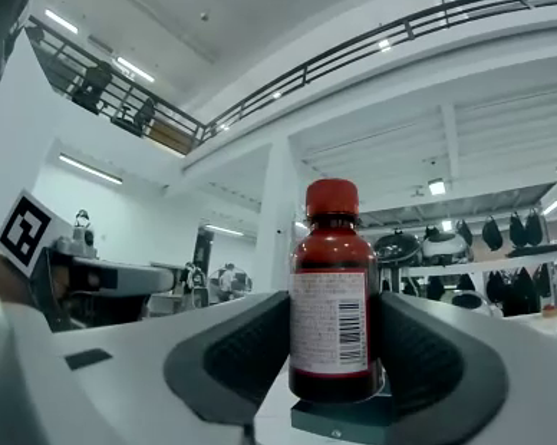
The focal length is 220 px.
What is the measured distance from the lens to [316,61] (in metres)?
2.27

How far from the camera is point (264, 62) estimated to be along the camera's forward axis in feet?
11.84

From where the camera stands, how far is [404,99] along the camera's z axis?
126.5cm

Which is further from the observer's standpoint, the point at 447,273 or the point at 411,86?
the point at 411,86

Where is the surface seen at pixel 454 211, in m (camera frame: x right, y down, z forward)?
(1.264, -0.043, 1.256)

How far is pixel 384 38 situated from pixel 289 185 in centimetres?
185.9

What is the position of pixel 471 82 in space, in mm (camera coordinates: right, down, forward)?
(1287, -955, 919)

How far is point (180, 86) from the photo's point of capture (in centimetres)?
530.4

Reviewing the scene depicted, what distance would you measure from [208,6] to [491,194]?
5.27m

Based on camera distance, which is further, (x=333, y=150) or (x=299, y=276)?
(x=333, y=150)

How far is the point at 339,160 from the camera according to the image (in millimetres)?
2734

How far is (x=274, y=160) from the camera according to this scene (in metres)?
2.00

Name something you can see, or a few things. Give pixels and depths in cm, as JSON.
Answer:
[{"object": "small bottle", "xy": [332, 297], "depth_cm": 9.7}]

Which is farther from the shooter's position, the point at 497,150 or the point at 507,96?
the point at 497,150

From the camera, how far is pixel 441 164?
2354 mm

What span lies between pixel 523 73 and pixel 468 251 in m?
1.35

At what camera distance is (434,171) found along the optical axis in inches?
100.53

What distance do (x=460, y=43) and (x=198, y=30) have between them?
4980mm
